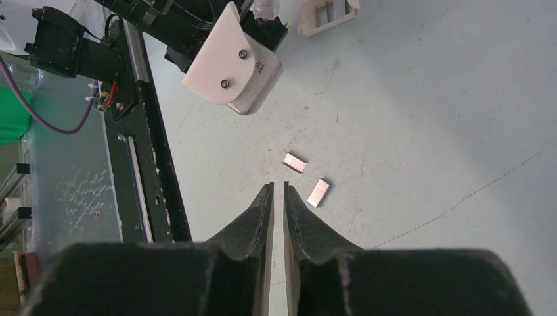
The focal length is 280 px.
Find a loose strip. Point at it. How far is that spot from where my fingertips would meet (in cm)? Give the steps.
Where the fingertips would meet: at (277, 190), depth ~ 14.9 cm
Loose strip: at (295, 162), depth ~ 29.7 cm
Forward = object depth - fingertip depth = 29.7 - 14.9 = 14.8 cm
Right of the fingertips ~ 1.7 cm
Down from the fingertips ~ -1.3 cm
Total distance = sqrt(forward**2 + right**2 + down**2) = sqrt(14.8**2 + 1.7**2 + (-1.3)**2) = 15.0 cm
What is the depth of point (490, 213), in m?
0.203
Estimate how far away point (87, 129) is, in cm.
56.8
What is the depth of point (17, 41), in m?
0.376
